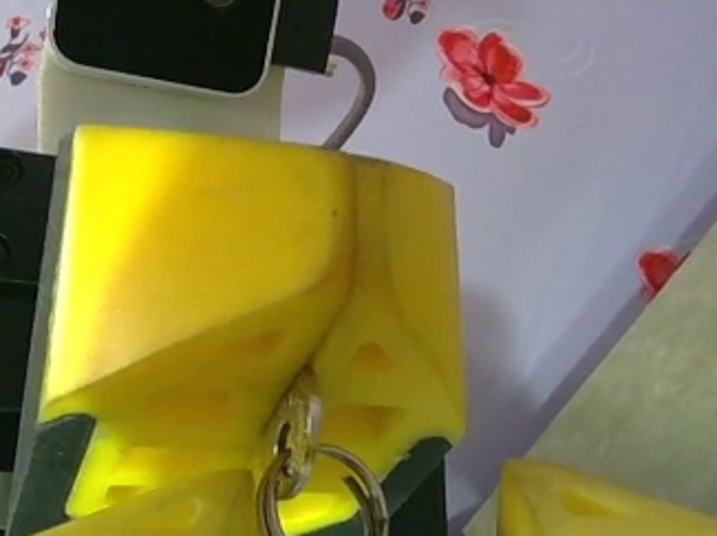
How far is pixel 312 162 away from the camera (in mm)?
84

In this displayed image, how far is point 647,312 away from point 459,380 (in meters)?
0.655

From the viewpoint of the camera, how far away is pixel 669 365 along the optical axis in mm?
624

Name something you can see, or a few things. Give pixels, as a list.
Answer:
- small silver ring [334,488]

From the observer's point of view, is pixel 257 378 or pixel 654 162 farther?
pixel 654 162

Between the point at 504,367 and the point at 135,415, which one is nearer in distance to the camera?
the point at 135,415

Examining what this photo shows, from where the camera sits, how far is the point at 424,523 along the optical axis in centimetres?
15.7

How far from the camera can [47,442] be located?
9.3 cm

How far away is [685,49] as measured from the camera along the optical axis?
0.798 metres

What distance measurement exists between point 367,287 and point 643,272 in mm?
768

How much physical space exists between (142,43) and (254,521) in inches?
4.04

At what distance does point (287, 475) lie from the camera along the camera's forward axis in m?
0.099

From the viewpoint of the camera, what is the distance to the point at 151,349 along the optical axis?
0.275 ft

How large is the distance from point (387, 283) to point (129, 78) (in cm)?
9.8

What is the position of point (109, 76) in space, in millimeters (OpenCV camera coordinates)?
(-48, -37, 161)

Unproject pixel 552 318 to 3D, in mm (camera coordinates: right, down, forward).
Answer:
(177, 45, 796)

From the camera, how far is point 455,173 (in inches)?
30.80

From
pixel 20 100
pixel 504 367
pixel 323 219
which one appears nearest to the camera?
pixel 323 219
